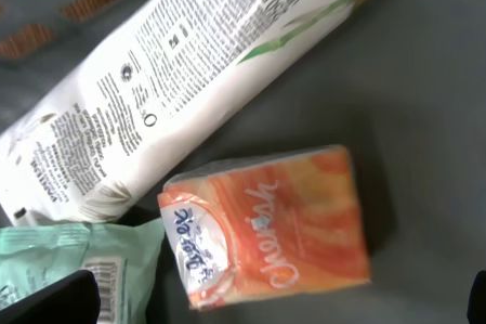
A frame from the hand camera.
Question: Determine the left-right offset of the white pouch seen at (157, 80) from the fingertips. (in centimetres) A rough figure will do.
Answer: Close to 4 cm to the left.

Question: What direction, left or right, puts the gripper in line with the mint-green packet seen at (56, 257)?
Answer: left

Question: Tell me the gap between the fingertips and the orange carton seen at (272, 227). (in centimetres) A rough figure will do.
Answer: It measures 4 cm.

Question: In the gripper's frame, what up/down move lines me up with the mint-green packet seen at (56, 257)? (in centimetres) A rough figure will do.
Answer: You'd move 3 cm down.

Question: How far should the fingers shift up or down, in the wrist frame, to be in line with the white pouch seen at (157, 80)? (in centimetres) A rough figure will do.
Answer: 4 cm up.

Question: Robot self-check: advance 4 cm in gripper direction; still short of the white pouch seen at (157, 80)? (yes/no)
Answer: Yes.

